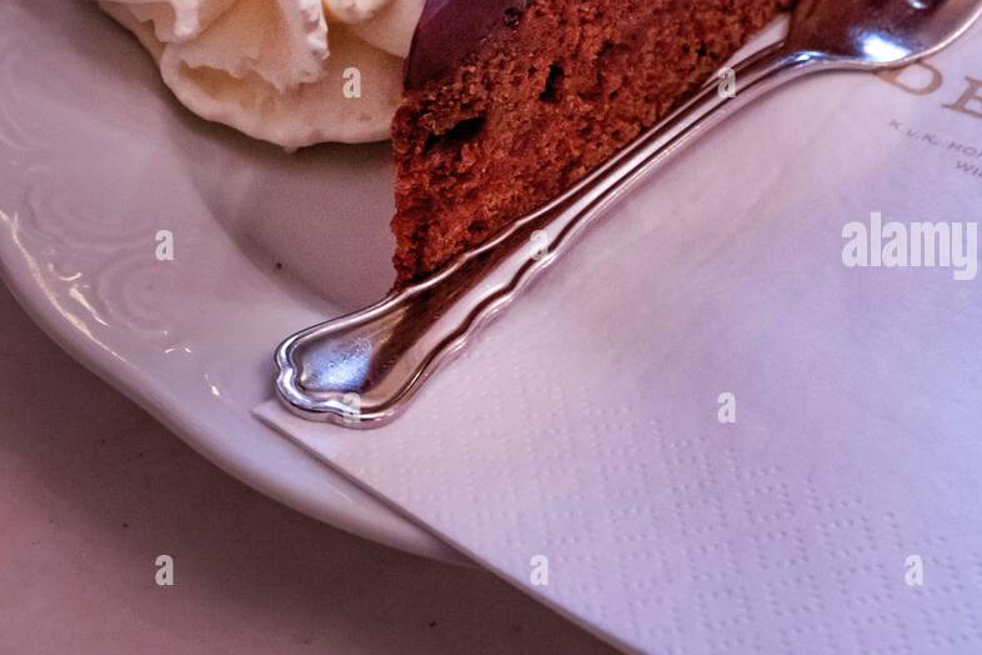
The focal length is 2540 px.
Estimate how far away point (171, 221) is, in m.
0.319
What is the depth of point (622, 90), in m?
0.364
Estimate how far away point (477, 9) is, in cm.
33.0
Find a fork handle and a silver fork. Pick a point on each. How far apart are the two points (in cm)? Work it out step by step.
Fork handle: pixel (494, 270), depth: about 32.1 cm
Silver fork: pixel (810, 43), depth: about 36.1 cm
Difference across the image: about 5.2 cm
Depth difference = 36.1 - 32.1 = 4.0 cm
Total distance = sqrt(difference across the image^2 + depth difference^2) = sqrt(5.2^2 + 4.0^2) = 6.6 cm
